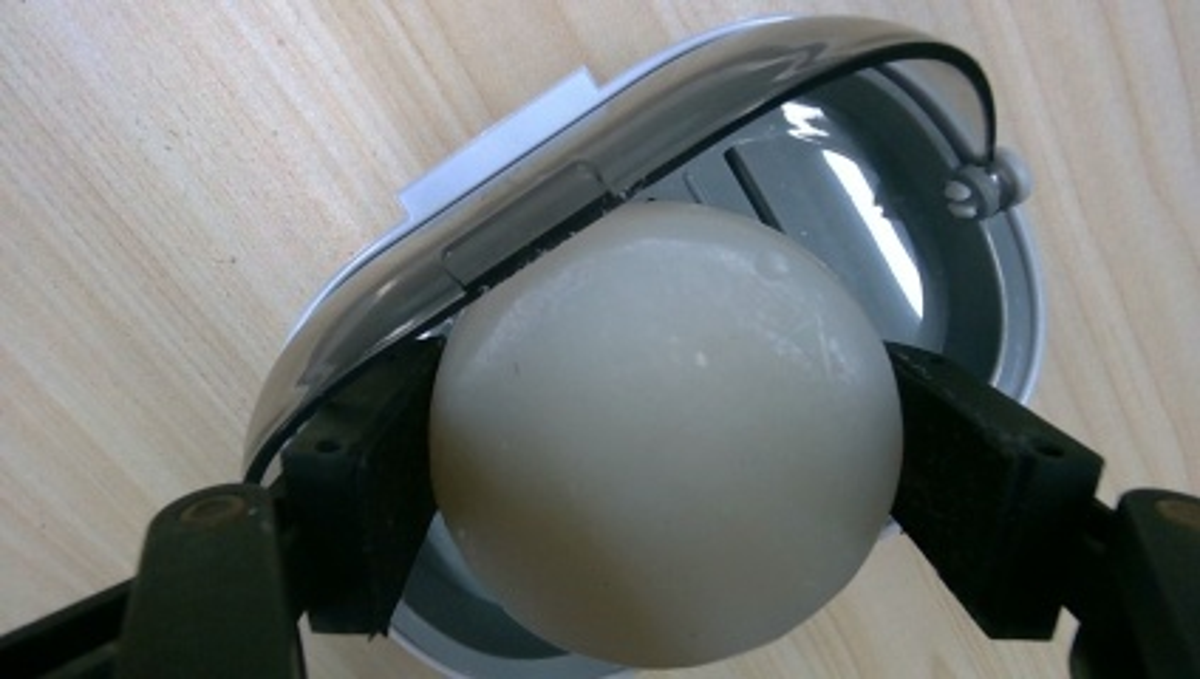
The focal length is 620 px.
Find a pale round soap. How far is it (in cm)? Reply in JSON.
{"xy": [663, 417], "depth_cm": 7.5}
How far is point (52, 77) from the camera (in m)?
0.124
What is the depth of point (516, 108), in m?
0.132
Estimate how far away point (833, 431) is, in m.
0.077
